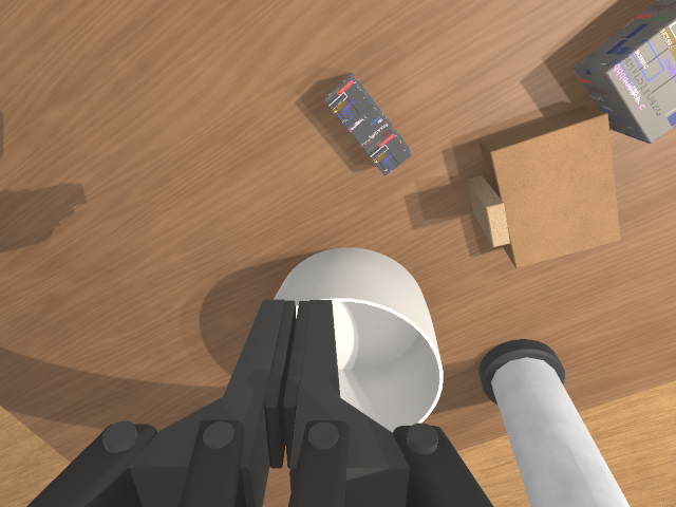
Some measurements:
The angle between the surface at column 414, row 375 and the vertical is 2 degrees.
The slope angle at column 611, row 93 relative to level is 90 degrees.
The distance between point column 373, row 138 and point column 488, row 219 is 113 mm.
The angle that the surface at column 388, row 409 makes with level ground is 89 degrees.
